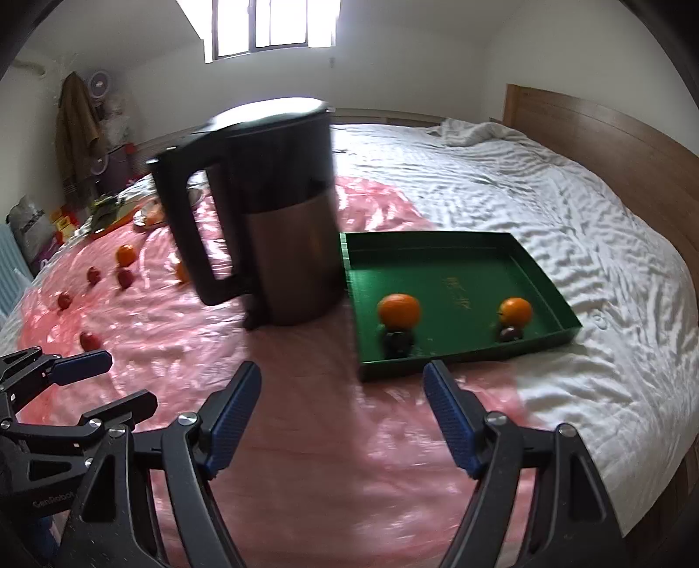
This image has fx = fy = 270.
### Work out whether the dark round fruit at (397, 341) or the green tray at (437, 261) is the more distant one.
When the dark round fruit at (397, 341) and the green tray at (437, 261) are compared by camera distance, the farther is the green tray.

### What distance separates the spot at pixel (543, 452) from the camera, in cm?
The distance from the camera to the spot at pixel (543, 452) is 5.5 cm.

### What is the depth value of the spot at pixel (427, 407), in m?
Relative to the camera, the spot at pixel (427, 407) sits at a depth of 0.209 m.

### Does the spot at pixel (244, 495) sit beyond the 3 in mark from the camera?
Yes

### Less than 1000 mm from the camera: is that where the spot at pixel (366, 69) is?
No

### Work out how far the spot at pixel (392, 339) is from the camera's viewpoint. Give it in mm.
The camera sees the spot at pixel (392, 339) at a depth of 261 mm.

